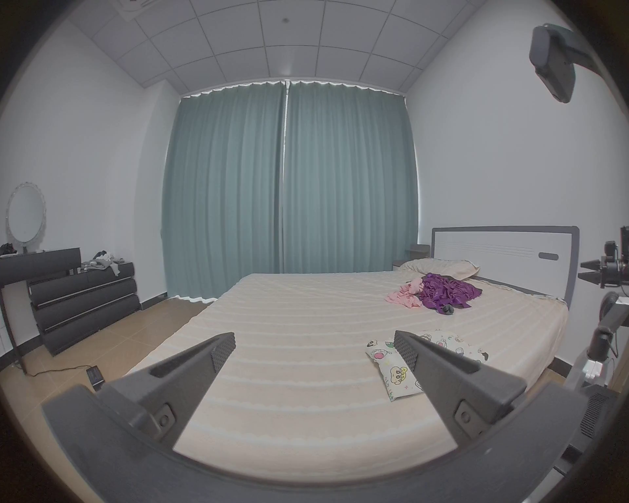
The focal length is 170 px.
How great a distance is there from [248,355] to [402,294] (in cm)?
82.1

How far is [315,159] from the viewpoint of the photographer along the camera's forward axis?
5.937 ft

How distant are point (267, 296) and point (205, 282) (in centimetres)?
142.9

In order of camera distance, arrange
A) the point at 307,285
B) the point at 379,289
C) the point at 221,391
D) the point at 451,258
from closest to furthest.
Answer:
the point at 221,391, the point at 379,289, the point at 307,285, the point at 451,258

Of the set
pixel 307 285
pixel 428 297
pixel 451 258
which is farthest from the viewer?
pixel 451 258

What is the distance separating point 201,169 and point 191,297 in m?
1.62

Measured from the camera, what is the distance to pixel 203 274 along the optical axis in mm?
1882

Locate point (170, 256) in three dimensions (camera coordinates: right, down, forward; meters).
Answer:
(-1.834, 0.053, 1.777)

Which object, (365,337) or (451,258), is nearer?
(365,337)

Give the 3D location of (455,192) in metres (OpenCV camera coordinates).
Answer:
(1.416, -0.600, 1.335)

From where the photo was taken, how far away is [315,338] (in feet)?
1.83

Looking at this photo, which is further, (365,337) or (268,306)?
(268,306)

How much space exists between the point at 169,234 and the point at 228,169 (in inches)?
44.24

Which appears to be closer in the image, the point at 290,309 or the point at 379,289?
the point at 290,309

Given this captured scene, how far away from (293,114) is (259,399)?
2.49 m

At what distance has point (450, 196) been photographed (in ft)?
4.66

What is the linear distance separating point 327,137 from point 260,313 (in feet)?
6.58

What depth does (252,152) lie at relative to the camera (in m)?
1.74

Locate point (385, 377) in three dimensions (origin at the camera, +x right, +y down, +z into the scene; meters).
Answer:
(0.171, 0.303, 0.333)

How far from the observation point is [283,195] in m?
1.82

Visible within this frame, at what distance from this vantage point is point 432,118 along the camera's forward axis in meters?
1.42

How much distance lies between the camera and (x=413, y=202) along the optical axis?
6.450ft

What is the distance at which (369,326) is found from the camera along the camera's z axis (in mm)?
629
